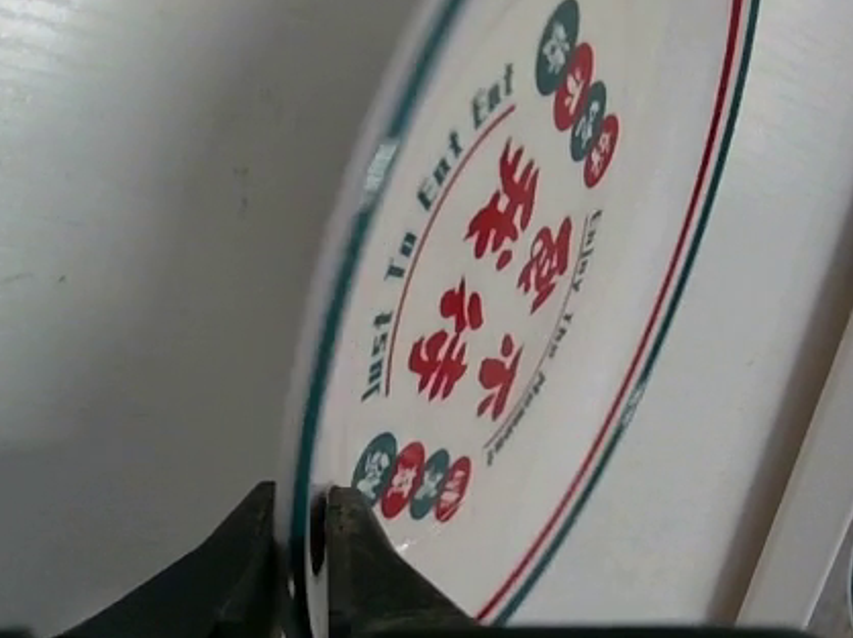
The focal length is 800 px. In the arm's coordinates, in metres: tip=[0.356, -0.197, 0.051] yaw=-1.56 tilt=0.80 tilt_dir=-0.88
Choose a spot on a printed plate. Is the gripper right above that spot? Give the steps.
Printed plate: pixel (558, 263)
Spot straight below the gripper: (205, 434)
Gap right in the picture ≈ 0.104 m
Gap up in the picture ≈ 0.025 m
Picture right, in the arm's axes = (cos(yaw), sin(yaw)) = (cos(-1.56), sin(-1.56)) = (0.011, -1.000)
Picture up, in the arm's axes = (-sin(yaw), cos(yaw)) = (1.000, 0.011)
Move = gap right × picture right + gap up × picture up = 0.104 × (0.011, -1.000) + 0.025 × (1.000, 0.011) = (0.026, -0.104) m
Target = tip + move = (0.356, -0.197) + (0.026, -0.104) = (0.382, -0.301) m
Length of the move = √(0.026² + (-0.104)²) = 0.107 m
Lined up (within 0.02 m)? 0.107 ≥ 0.02, so no
